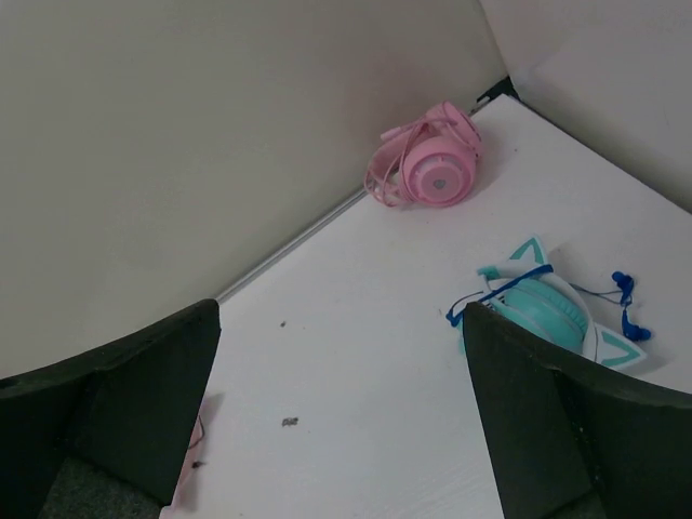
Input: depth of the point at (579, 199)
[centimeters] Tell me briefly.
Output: 54 centimetres from the camera.
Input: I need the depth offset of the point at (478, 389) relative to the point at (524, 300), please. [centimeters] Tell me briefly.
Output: Roughly -30 centimetres.
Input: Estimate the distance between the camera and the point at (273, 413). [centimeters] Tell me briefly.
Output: It's about 62 centimetres away.
